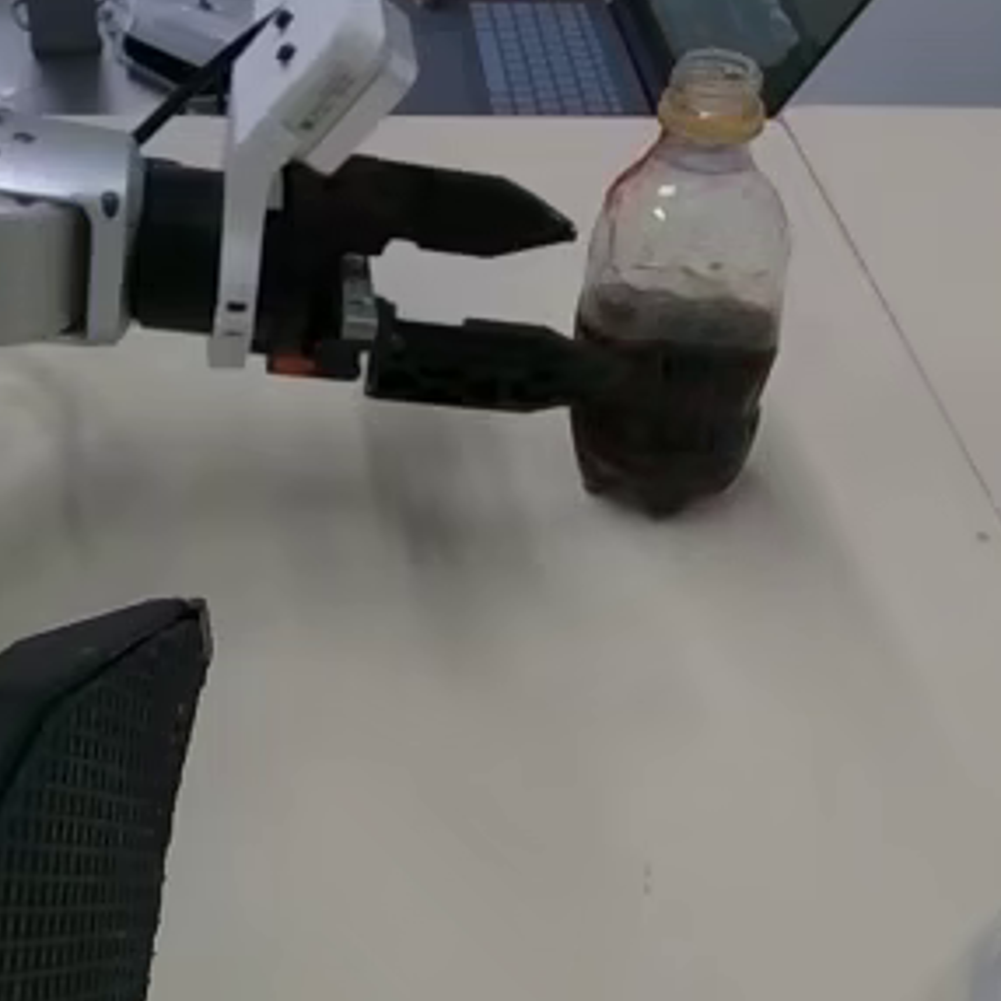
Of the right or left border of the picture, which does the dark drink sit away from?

Left

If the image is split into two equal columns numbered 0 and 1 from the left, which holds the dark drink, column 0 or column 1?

Column 1

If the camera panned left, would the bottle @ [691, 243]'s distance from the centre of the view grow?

Yes

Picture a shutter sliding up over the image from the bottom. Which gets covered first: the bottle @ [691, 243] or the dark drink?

The dark drink

